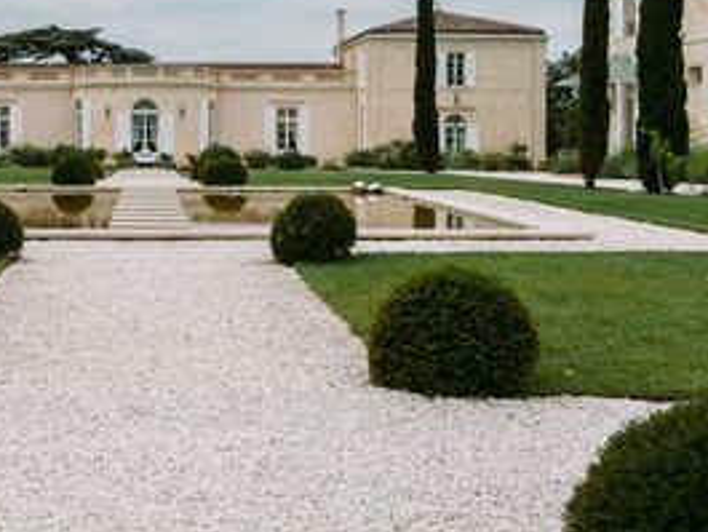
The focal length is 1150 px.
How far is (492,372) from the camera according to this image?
6.66 metres

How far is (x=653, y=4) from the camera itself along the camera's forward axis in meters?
24.2

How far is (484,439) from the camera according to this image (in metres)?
5.75

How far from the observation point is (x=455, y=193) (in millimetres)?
23046

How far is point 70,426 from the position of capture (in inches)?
221

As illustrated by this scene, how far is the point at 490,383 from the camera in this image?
21.9 ft

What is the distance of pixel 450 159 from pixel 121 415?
119 ft

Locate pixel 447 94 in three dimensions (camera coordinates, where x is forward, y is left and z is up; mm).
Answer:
(43560, -3419, 6366)

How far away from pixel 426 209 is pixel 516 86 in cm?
2606

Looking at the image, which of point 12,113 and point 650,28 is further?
point 12,113

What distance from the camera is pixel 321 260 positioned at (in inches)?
457

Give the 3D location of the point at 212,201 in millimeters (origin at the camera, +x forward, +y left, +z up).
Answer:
(20785, 2546, 1145)

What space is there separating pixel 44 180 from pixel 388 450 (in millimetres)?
23415

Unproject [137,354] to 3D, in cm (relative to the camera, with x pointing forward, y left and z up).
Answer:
(736, 138, -57)

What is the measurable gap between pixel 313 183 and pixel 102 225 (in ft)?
41.3

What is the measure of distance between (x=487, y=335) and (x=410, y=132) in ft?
121

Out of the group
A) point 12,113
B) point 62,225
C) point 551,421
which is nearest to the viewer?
point 551,421

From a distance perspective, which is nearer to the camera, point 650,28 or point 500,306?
point 500,306

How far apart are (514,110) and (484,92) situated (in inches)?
52.0

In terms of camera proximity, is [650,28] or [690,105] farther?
[690,105]

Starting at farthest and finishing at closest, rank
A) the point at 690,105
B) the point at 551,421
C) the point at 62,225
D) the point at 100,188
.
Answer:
the point at 690,105 → the point at 100,188 → the point at 62,225 → the point at 551,421

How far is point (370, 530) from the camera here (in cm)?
434

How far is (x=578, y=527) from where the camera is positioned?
12.3 ft
